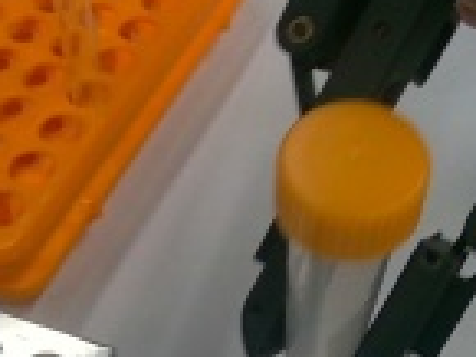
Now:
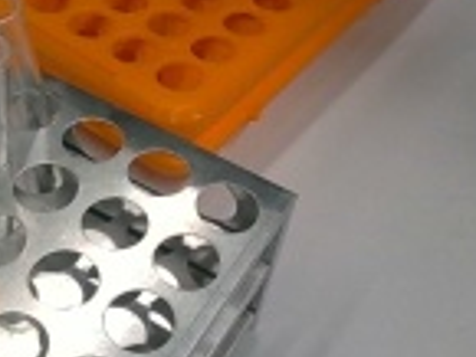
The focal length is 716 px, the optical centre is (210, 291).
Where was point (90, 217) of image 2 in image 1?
out of view
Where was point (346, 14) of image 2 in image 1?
[177, 74]
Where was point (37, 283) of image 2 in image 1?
out of view
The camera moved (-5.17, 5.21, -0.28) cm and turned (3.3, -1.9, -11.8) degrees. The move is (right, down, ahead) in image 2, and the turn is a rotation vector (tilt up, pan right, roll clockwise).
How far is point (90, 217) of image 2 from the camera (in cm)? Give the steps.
Match in image 1: out of view, so can't triangulate
Depth by eye ≈ 20.5 cm
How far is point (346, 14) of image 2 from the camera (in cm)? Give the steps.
Match in image 1: (177, 74)
Lens distortion: small
Without the rotation = (177, 74) rotated by (-3.3, 1.9, 11.8) degrees = (241, 118)
Shift in x = 241 - 346 = -105 px
Pixels from centre = 241 - 210 = 31 px
Depth = (focal length × move right - pixels from centre × move ahead) / shift = (716 × (-5.17) - 31 × (-0.28)) / (-105) = (-3701.72 - (-8.68)) / (-105) = -3693.04 / (-105) = 35.2 cm
